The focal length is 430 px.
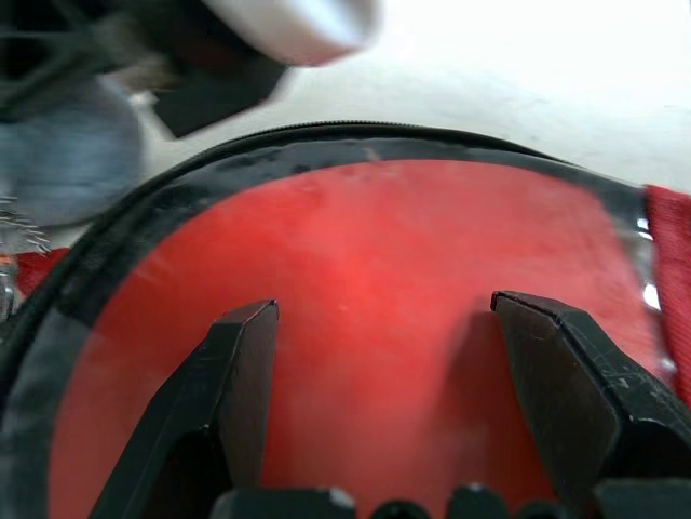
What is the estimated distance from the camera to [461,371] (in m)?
0.102

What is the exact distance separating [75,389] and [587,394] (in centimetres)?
11.1

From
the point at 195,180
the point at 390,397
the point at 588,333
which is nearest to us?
the point at 588,333

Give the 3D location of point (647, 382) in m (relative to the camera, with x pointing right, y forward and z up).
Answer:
(0.045, 0.063, -0.018)

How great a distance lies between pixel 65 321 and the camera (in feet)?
0.361

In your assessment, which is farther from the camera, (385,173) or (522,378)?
(385,173)

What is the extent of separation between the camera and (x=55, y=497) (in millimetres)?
89

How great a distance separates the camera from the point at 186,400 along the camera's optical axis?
0.064 meters

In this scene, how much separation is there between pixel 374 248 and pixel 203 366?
6.3 centimetres

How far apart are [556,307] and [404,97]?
130mm

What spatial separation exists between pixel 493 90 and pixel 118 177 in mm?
156

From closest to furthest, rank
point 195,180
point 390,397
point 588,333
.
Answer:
point 588,333
point 390,397
point 195,180

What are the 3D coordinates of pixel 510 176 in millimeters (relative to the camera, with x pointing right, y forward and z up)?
(50, 131, 26)

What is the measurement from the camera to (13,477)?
9.1 centimetres

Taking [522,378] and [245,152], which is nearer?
[522,378]

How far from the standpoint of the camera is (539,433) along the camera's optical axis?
8.0cm

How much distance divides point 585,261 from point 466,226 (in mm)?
33

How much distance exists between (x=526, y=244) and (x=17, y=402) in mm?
135

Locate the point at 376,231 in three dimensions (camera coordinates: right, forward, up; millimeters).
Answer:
(9, 123, 9)

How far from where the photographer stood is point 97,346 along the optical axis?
10.8 centimetres

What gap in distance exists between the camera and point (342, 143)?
143 millimetres

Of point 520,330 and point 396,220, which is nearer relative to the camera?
point 520,330

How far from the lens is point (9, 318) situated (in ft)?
0.375
